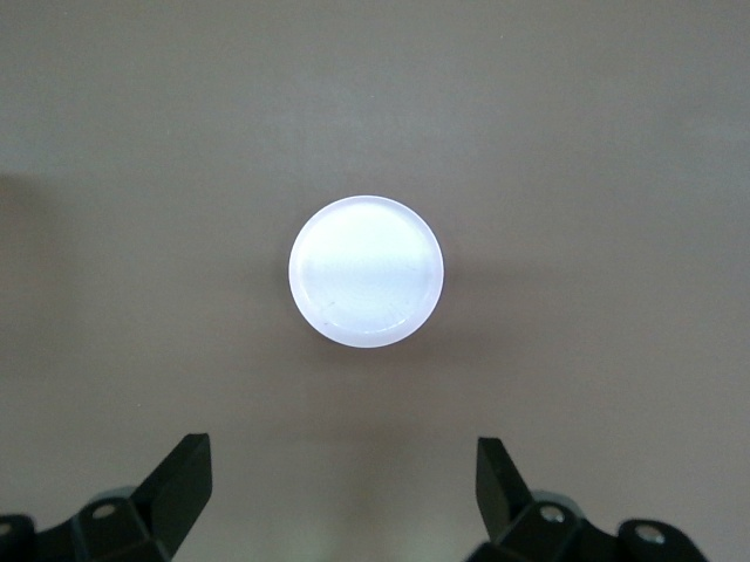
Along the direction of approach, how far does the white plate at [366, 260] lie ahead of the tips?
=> 15.3 inches.
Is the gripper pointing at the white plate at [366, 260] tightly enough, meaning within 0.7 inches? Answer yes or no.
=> No.
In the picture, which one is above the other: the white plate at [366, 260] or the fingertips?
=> The white plate at [366, 260].
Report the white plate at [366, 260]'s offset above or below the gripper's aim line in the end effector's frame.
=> Up by 1.6 inches.
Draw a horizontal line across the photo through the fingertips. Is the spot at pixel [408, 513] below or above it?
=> Below.
